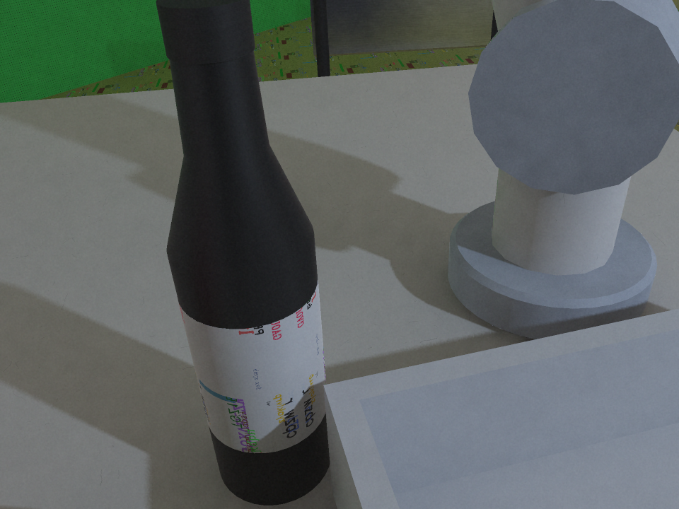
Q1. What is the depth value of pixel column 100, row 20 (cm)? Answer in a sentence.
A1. Along the camera's viewing axis, pixel column 100, row 20 is 305.1 cm out.

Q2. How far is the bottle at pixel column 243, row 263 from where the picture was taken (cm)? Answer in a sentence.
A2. In camera coordinates, the bottle at pixel column 243, row 263 has a depth of 22.8 cm.

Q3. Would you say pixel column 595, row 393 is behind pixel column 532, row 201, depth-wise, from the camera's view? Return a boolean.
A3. False

